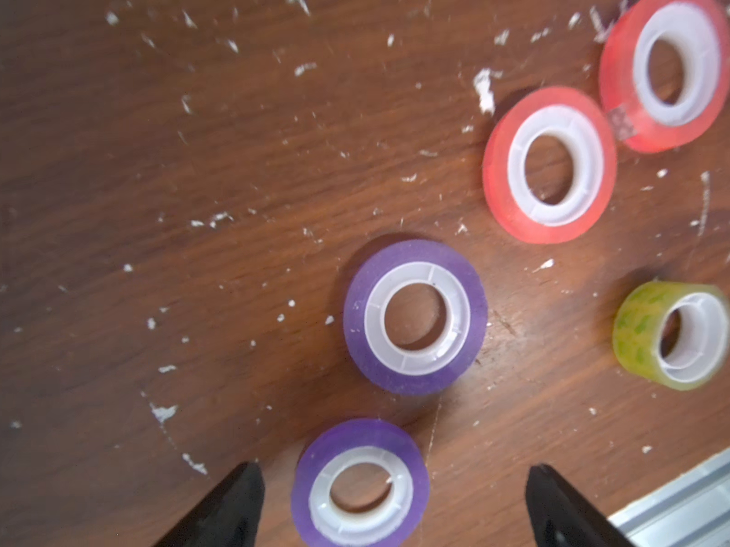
**Say how the jaws should travel, in their own frame, to arrive at the yellow roll at 686,369. Measure in millimetres. Just the number. Count left and down and forward as positive.**
(-124, -1, 41)

**My fingers vs the purple tape roll at 361,441: how far apart, left to right (millimetres)? Just the number. Use signs: + is left.**
13

**How much more forward travel do the fingers need to be level with the purple tape roll at 361,441 (millimetres)? Just the number.**
17

